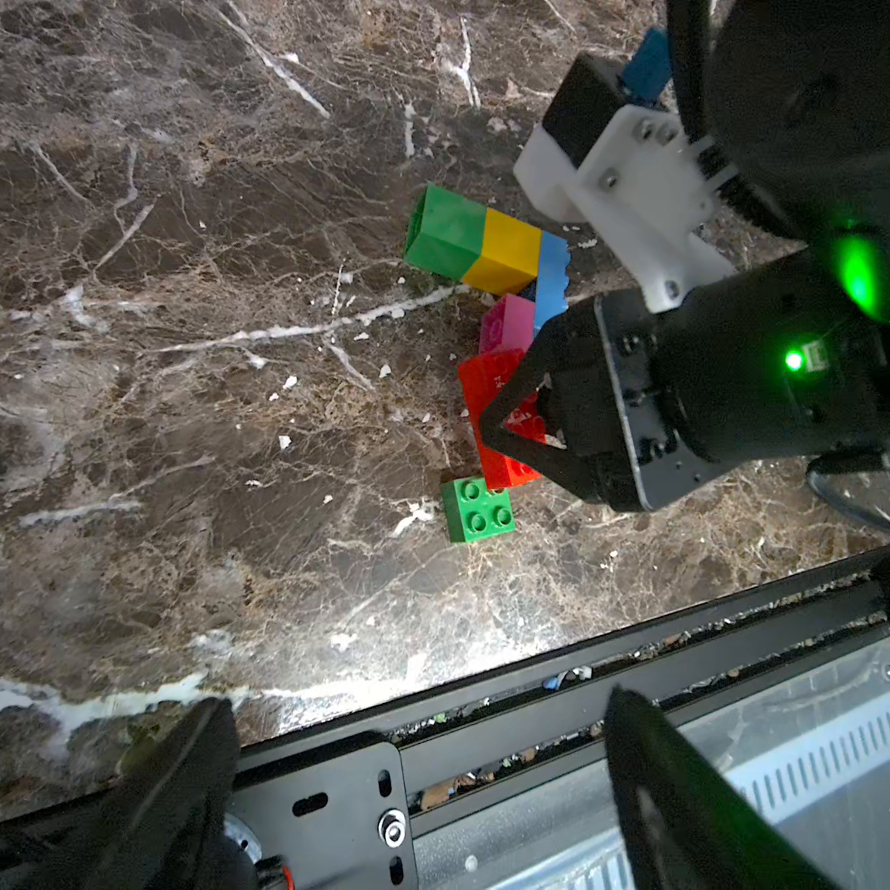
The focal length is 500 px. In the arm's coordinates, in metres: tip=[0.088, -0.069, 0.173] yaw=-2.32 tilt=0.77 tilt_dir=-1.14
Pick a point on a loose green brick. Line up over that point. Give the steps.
Loose green brick: pixel (478, 510)
Spot straight below the gripper: (298, 619)
Offset right in the image: about 0.092 m
Offset up in the image: about 0.051 m
Image right, in the arm's axes = (cos(yaw), sin(yaw)) = (cos(-2.32), sin(-2.32)) = (-0.681, -0.732)
Image up, in the arm's axes = (-sin(yaw), cos(yaw)) = (0.732, -0.681)
Move = offset right * image right + offset up * image up = 0.092 * (-0.681, -0.732) + 0.051 * (0.732, -0.681) = (-0.025, -0.102) m
Target = tip + move = (0.088, -0.069) + (-0.025, -0.102) = (0.063, -0.171) m
Length of the move = sqrt((-0.025)^2 + (-0.102)^2) = 0.105 m
Lined up before the move (within 0.02 m)? 0.105 >= 0.02, so no
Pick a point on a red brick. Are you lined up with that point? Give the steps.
Red brick: pixel (484, 376)
Spot straight below the gripper: (298, 619)
Offset right in the image: about 0.079 m
Offset up in the image: about 0.109 m
Image right, in the arm's axes = (cos(yaw), sin(yaw)) = (cos(-2.32), sin(-2.32)) = (-0.681, -0.732)
Image up, in the arm's axes = (-sin(yaw), cos(yaw)) = (0.732, -0.681)
Move = offset right * image right + offset up * image up = 0.079 * (-0.681, -0.732) + 0.109 * (0.732, -0.681) = (0.026, -0.132) m
Target = tip + move = (0.088, -0.069) + (0.026, -0.132) = (0.114, -0.201) m
Length of the move = sqrt(0.026^2 + (-0.132)^2) = 0.135 m
Lined up (within 0.02 m)? 0.135 >= 0.02, so no
